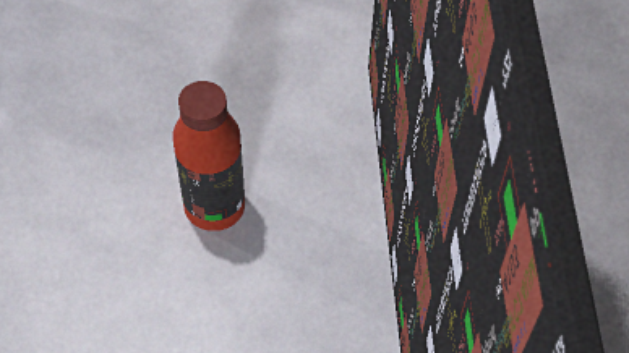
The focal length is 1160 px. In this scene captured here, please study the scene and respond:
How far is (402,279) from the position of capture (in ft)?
2.191

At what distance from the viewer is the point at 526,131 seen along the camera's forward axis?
0.350 metres

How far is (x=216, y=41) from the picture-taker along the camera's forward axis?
933mm

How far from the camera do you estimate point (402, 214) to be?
0.654 m

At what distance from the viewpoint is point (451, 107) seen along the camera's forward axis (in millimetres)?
478

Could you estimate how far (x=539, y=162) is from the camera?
335 mm
